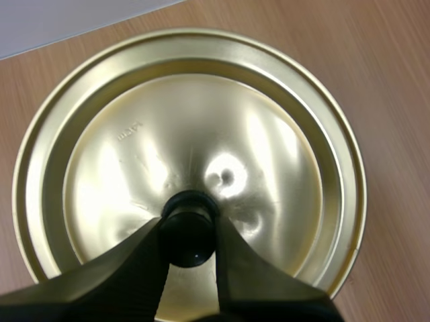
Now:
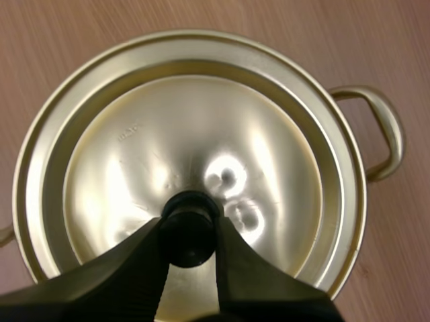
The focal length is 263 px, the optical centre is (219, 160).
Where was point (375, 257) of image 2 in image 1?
[358, 264]
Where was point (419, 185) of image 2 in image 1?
[392, 200]
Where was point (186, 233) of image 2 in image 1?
moved
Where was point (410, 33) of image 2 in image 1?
[372, 76]
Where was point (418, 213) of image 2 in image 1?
[393, 225]
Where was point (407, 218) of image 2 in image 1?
[384, 229]
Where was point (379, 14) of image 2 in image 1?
[346, 63]
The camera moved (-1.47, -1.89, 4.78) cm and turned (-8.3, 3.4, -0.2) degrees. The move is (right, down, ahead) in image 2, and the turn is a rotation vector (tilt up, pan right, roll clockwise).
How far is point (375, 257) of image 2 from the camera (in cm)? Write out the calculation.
In image 1: (358, 264)
Lens distortion: small
Without the rotation = (358, 264) rotated by (8.3, -3.4, 0.2) degrees = (333, 220)
Parallax in x = 333 - 375 = -42 px
Pixels from centre = 333 - 219 = 114 px
Depth = (focal length × move right - pixels from centre × move ahead) / parallax = (263 × (-1.47) - 114 × 4.78) / (-42) = (-386.61 - 544.92) / (-42) = -931.53 / (-42) = 22.2 cm
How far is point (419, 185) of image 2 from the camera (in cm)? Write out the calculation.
In image 1: (392, 200)
Lens distortion: small
Without the rotation = (392, 200) rotated by (8.3, -3.4, 0.2) degrees = (369, 161)
Parallax in x = 369 - 419 = -50 px
Pixels from centre = 369 - 219 = 150 px
Depth = (focal length × move right - pixels from centre × move ahead) / parallax = (263 × (-1.47) - 150 × 4.78) / (-50) = (-386.61 - 717) / (-50) = -1103.61 / (-50) = 22.1 cm
